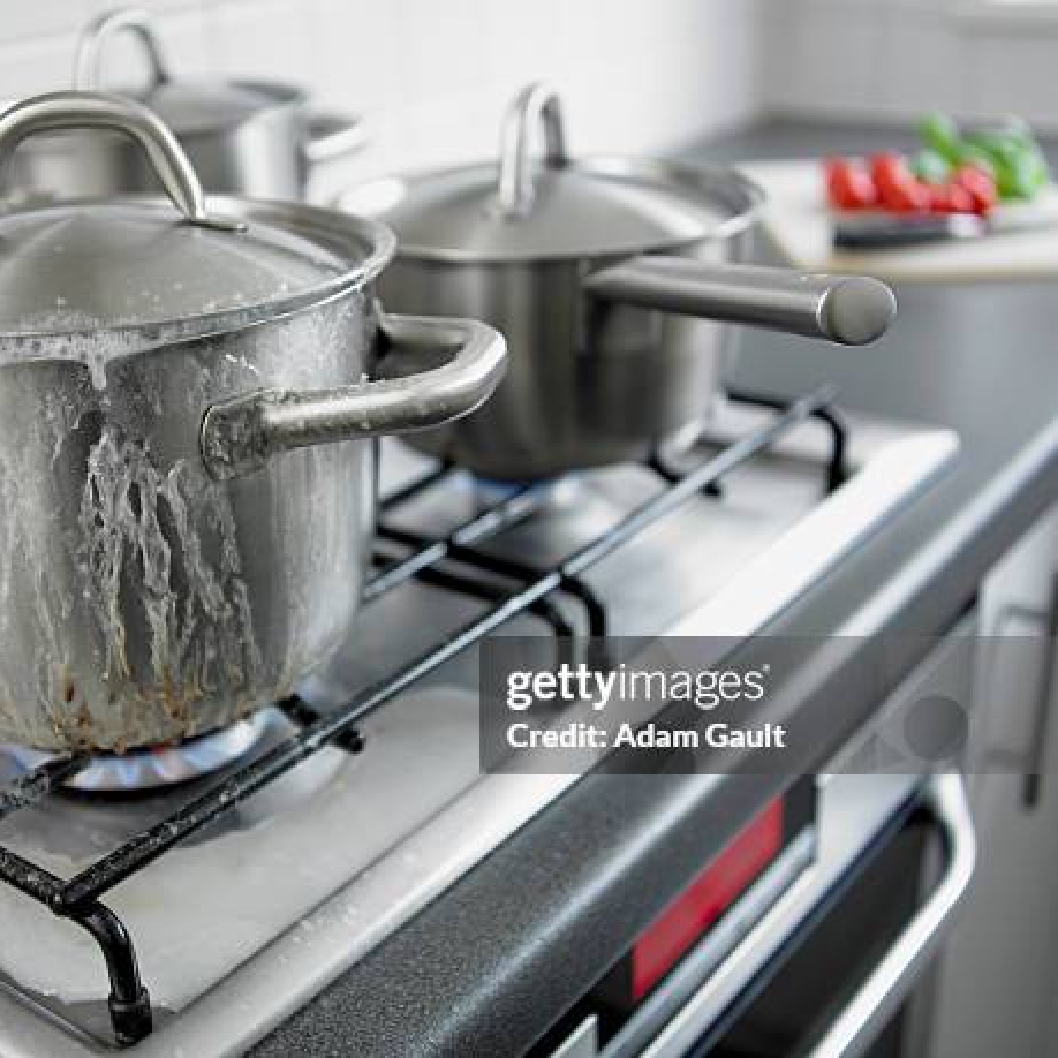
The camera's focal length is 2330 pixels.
Which has the larger depth value, the small pot in background at (x=593, y=291) or the stainless steel pot at (x=107, y=439)?
=> the small pot in background
Calculate the distance from the small pot in background at (x=593, y=291) to the stainless steel pot at (x=107, y=439). Answer in cm.
=> 25.9 cm
Identify whichever of point (x=12, y=67) and point (x=137, y=565) lies farther from the camera.
=> point (x=12, y=67)
